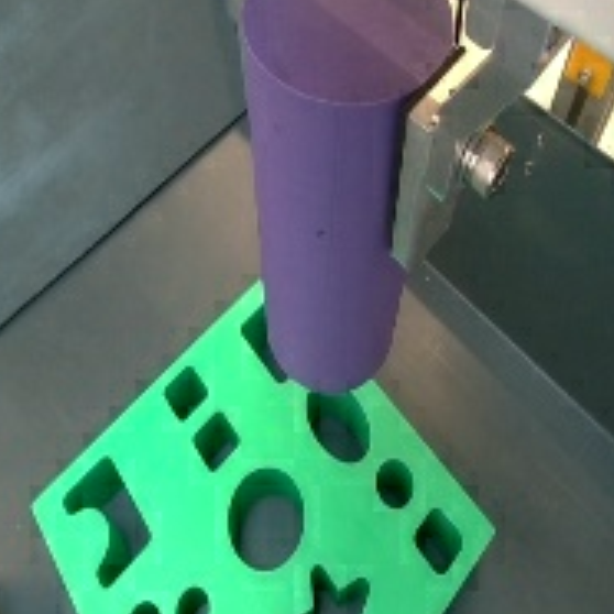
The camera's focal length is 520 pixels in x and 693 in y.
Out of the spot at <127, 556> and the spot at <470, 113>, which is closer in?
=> spot at <470, 113>
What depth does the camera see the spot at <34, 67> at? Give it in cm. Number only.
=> 47.7
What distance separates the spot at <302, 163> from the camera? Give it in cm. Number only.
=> 11.8
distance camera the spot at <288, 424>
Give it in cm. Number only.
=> 38.7
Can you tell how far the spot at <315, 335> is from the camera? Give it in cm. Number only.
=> 16.0
